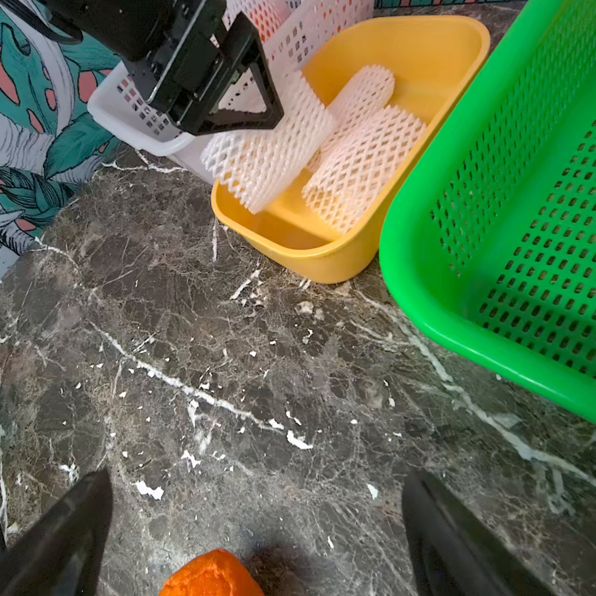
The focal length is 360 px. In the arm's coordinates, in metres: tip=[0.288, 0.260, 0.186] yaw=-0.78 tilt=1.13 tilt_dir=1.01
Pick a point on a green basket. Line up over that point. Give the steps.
Green basket: at (580, 240)
Where the gripper would land: (373, 531)
Offset right in the image ~ 0.163 m
Offset up in the image ~ 0.149 m
Image right, in the arm's axes = (cos(yaw), sin(yaw)) = (cos(-0.78), sin(-0.78)) = (0.711, -0.703)
Image up, in the arm's axes = (-sin(yaw), cos(yaw)) = (0.703, 0.711)
Move = offset right * image right + offset up * image up = 0.163 * (0.711, -0.703) + 0.149 * (0.703, 0.711) = (0.221, -0.009) m
Goal = tip + move = (0.288, 0.260) + (0.221, -0.009) = (0.509, 0.251) m
Length of the move = sqrt(0.221**2 + (-0.009)**2) = 0.221 m
Already lined up (within 0.02 m)? 0.221 >= 0.02, so no
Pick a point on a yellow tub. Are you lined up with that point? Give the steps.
Yellow tub: at (432, 51)
Where the gripper would land: (373, 531)
Offset right in the image ~ 0.124 m
Offset up in the image ~ 0.341 m
Image right, in the arm's axes = (cos(yaw), sin(yaw)) = (cos(-0.78), sin(-0.78)) = (0.711, -0.703)
Image up, in the arm's axes = (-sin(yaw), cos(yaw)) = (0.703, 0.711)
Move = offset right * image right + offset up * image up = 0.124 * (0.711, -0.703) + 0.341 * (0.703, 0.711) = (0.328, 0.155) m
Goal = tip + move = (0.288, 0.260) + (0.328, 0.155) = (0.616, 0.415) m
Length of the move = sqrt(0.328**2 + 0.155**2) = 0.363 m
Lined up (within 0.02 m)? 0.363 >= 0.02, so no
